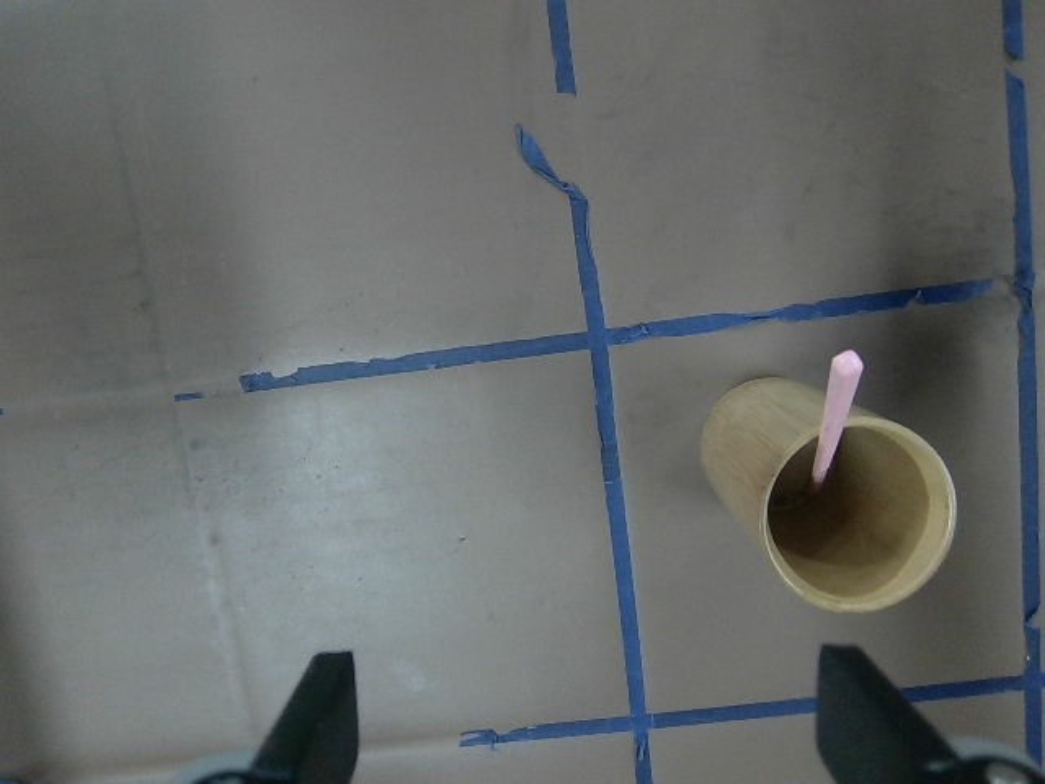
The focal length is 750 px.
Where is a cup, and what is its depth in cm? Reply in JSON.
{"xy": [854, 546], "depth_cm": 35.8}
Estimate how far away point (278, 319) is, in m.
0.432
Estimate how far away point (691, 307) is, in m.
0.422
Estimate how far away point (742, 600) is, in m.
0.449
